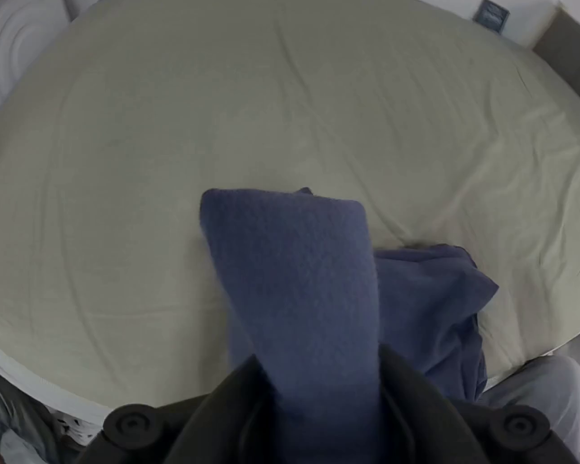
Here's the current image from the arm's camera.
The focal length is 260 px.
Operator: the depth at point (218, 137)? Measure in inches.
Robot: 11.7 in
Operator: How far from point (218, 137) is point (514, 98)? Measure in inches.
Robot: 23.7 in
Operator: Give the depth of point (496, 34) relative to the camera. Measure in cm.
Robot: 50.5 cm
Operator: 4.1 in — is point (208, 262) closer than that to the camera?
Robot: no
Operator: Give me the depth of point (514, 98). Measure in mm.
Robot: 354 mm
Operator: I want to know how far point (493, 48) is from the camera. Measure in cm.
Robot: 44.3 cm
